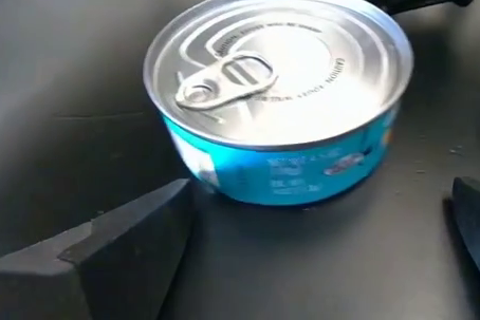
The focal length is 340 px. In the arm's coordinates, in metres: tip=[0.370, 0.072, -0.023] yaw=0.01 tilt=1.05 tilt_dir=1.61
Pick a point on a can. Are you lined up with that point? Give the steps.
Can: at (279, 98)
Spot straight below the gripper: (324, 192)
Offset right in the image ≈ -0.012 m
Offset up in the image ≈ 0.014 m
Image right, in the arm's axes = (cos(yaw), sin(yaw)) = (cos(0.01), sin(0.01)) = (1.000, 0.010)
Image up, in the arm's axes = (-sin(yaw), cos(yaw)) = (-0.010, 1.000)
Move = offset right * image right + offset up * image up = -0.012 * (1.000, 0.010) + 0.014 * (-0.010, 1.000) = (-0.012, 0.014) m
Target = tip + move = (0.370, 0.072) + (-0.012, 0.014) = (0.358, 0.086) m
Distance to move = sqrt((-0.012)^2 + 0.014^2) = 0.018 m
Lined up (within 0.02 m)? 0.018 < 0.02, so yes
